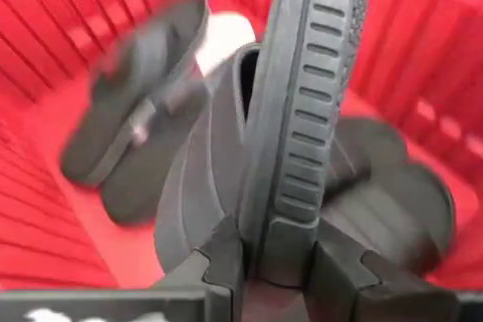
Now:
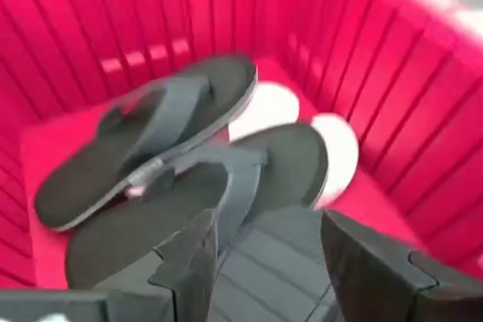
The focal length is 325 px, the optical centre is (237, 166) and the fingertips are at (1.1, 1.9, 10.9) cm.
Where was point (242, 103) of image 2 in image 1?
[202, 36]
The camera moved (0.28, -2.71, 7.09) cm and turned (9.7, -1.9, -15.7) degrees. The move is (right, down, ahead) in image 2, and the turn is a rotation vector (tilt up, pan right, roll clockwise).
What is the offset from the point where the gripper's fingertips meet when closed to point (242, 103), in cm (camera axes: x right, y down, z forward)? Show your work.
In image 1: (202, 36)
Lens distortion: small, but there's too little parallax to triangulate reliably
Estimated depth ≈ 33.6 cm
Right of the camera = (x - centre x) * depth / focal length = (242 - 237) * 33.6 / 325 = 0.5 cm
Down from the camera = (y - centre y) * depth / focal length = (103 - 166) * 33.6 / 325 = -6.5 cm
From the fingertips = (right, down, depth) - fingertips = (0.5, -6.5, 33.6) - (1.1, 1.9, 10.9) = (-0.6, -8.4, 22.7) cm
If I closed now, would that point be between the fingertips? no
